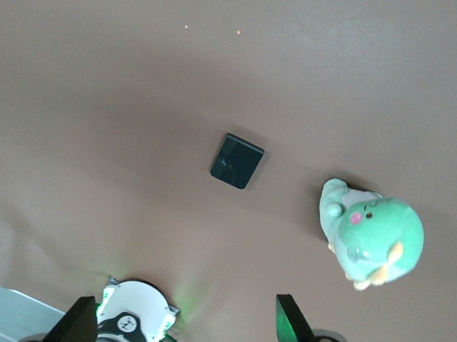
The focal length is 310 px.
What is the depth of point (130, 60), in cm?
51.7
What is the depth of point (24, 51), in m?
0.55
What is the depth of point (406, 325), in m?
0.63
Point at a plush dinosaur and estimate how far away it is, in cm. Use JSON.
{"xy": [373, 232], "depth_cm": 38.4}
